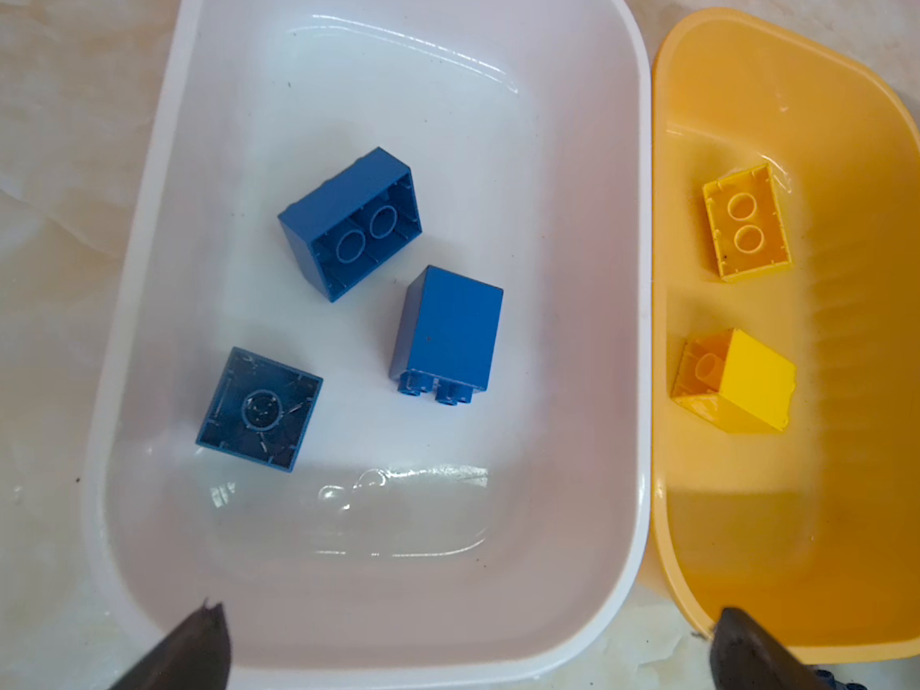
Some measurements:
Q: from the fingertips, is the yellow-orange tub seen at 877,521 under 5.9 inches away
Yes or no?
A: No
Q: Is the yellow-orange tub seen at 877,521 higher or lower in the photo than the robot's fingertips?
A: Higher
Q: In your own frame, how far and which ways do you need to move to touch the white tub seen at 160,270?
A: Left 3.4 inches, up 1.2 inches and forward 3.3 inches
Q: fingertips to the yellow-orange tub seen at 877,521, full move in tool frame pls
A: Right 7.8 inches, down 4.2 inches and forward 5.0 inches
